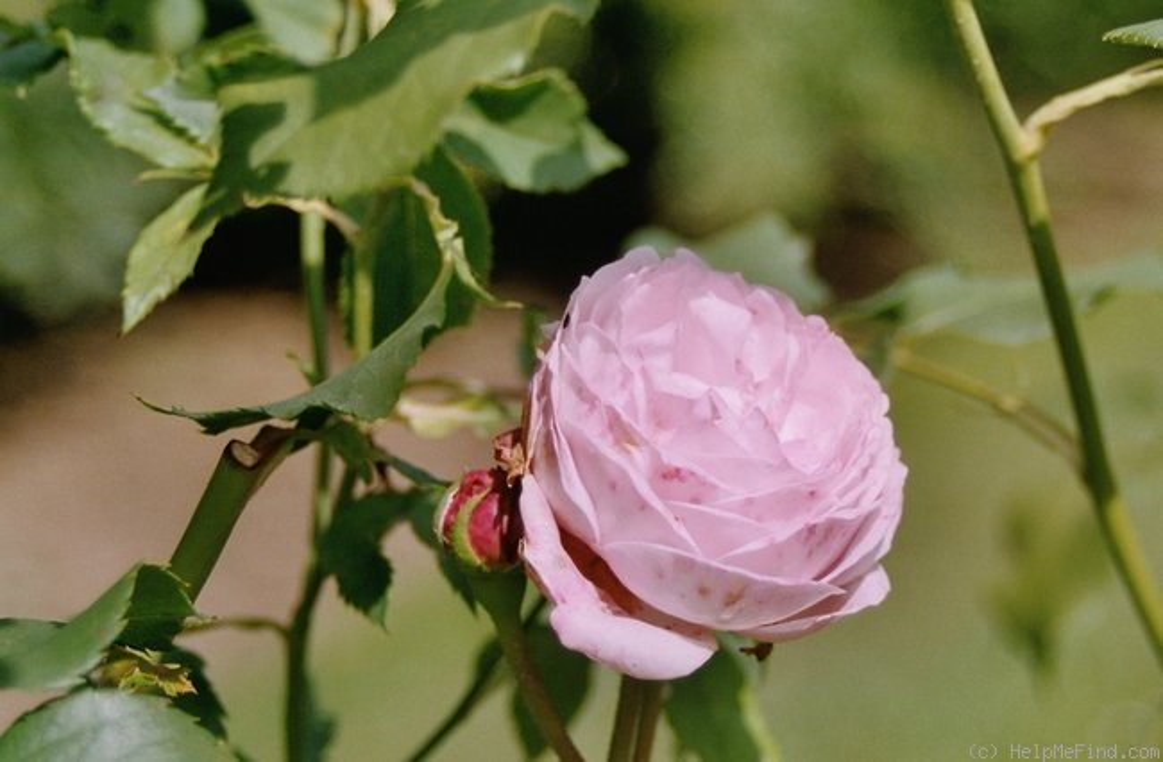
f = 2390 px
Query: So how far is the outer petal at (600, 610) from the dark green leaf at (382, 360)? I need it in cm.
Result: ~6.4 cm
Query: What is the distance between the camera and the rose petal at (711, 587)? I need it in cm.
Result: About 43.8 cm.
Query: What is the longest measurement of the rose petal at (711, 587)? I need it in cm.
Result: It's 4.5 cm long.
